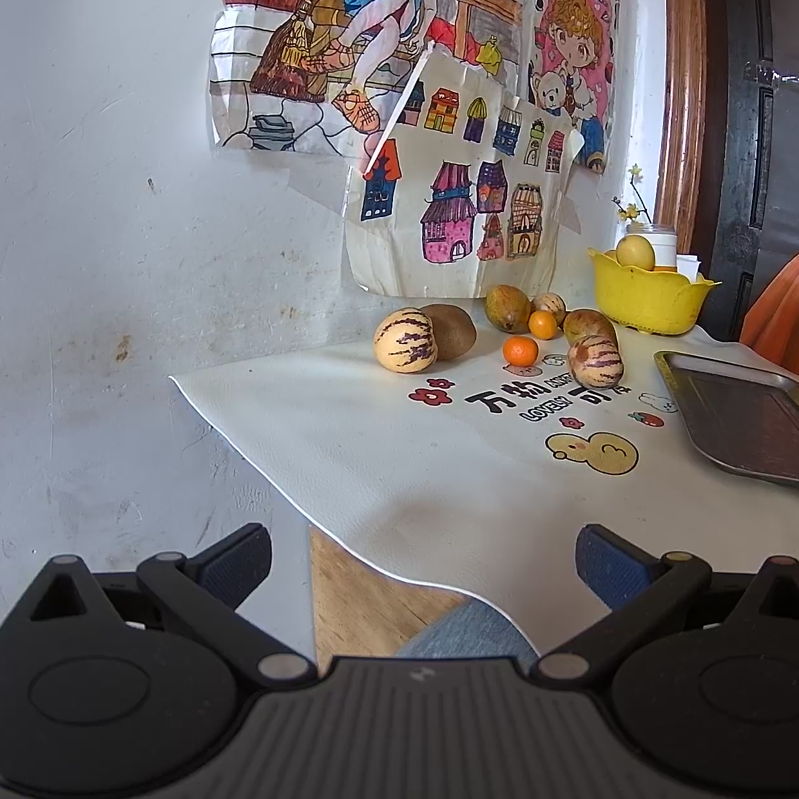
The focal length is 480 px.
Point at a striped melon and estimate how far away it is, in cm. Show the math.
Pixel: (403, 341)
Opposite edges: (398, 311), (409, 372)
Apparent span = √((409 - 398)² + (372 - 311)²) = 62 px
True span ≈ 4.9 cm
Depth = focal length × true span / apparent span = 480 × 4.9 / 62 = 37.9 cm
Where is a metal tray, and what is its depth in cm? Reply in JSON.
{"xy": [757, 423], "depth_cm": 37.6}
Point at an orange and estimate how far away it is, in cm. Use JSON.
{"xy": [520, 350], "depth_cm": 43.3}
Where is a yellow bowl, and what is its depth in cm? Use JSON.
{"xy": [649, 301], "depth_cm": 60.8}
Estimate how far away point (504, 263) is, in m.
0.565
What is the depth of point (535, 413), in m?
0.348
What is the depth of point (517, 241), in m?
0.572
